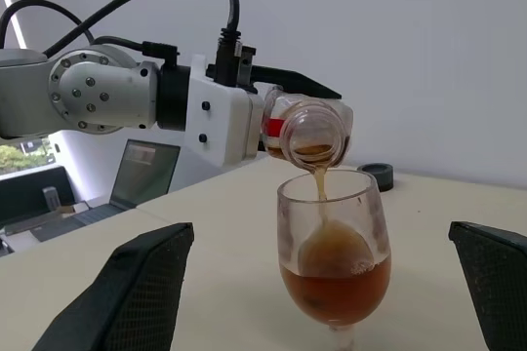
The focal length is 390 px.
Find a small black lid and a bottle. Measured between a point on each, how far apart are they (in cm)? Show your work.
Small black lid: pixel (386, 183), depth ≈ 66.5 cm
Bottle: pixel (305, 130), depth ≈ 23.5 cm
Offset across the image ≈ 16.7 cm
Depth offset = 66.5 − 23.5 = 43.0 cm
Distance = √(offset across the image² + depth offset²) = √(16.7² + 43.0²) = 46.1 cm
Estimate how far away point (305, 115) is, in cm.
23.4
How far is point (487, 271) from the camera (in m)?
0.085
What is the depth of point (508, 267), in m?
0.077
